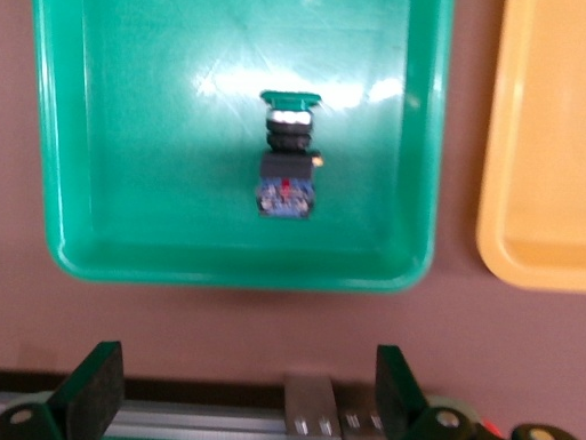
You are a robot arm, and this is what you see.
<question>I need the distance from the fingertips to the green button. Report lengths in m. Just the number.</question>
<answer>0.14</answer>
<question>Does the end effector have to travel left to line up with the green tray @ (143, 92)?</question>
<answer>Yes</answer>
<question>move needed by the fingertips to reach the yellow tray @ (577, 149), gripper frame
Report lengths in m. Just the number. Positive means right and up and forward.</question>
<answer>+0.21, +0.08, +0.14</answer>
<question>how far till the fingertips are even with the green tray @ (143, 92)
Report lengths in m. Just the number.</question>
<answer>0.15</answer>
